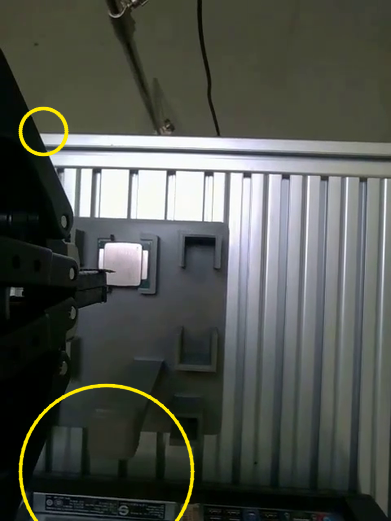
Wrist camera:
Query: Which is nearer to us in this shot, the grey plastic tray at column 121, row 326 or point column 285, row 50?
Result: The grey plastic tray at column 121, row 326
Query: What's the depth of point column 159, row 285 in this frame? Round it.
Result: 13 inches
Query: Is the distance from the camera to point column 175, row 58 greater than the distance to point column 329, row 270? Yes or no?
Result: Yes
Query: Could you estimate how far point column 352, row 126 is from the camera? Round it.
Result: 45 inches
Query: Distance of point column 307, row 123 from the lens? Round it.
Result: 45 inches
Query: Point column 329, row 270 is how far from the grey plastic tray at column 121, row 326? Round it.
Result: 9 inches
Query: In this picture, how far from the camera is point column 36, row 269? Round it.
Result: 4 inches
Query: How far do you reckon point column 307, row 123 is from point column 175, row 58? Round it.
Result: 21 inches
